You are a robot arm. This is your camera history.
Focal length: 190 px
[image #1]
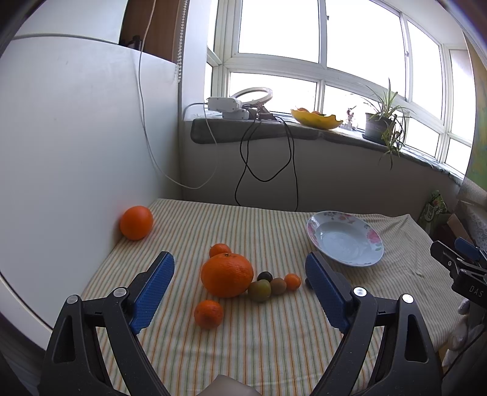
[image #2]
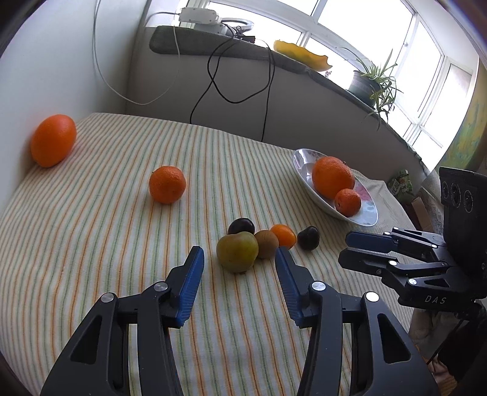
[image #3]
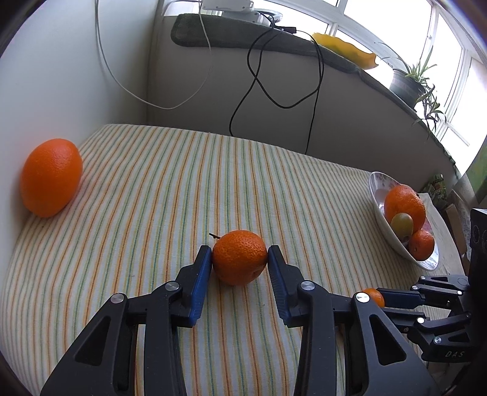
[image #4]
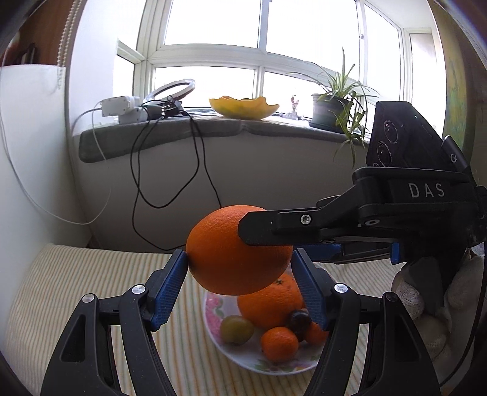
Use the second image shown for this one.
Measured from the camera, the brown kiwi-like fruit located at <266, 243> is 15.9 cm away.
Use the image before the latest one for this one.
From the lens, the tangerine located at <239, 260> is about 10.6 cm away.
